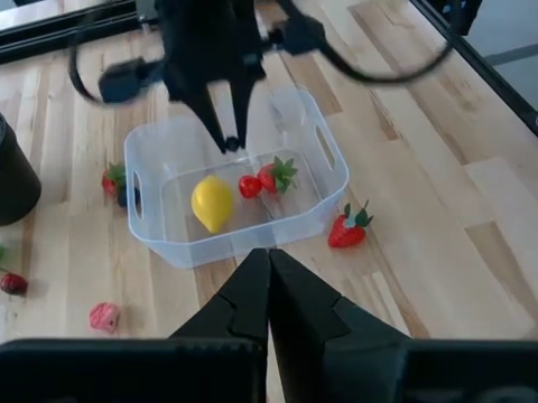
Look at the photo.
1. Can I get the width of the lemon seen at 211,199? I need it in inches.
Around 1.8 inches
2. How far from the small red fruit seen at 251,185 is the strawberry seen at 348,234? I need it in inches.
Around 4.4 inches
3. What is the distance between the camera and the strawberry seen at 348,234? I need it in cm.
Around 34.4 centimeters
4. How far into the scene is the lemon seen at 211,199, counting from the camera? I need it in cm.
Around 35.6 centimeters
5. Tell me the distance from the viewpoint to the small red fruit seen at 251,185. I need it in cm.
Around 39.1 centimeters
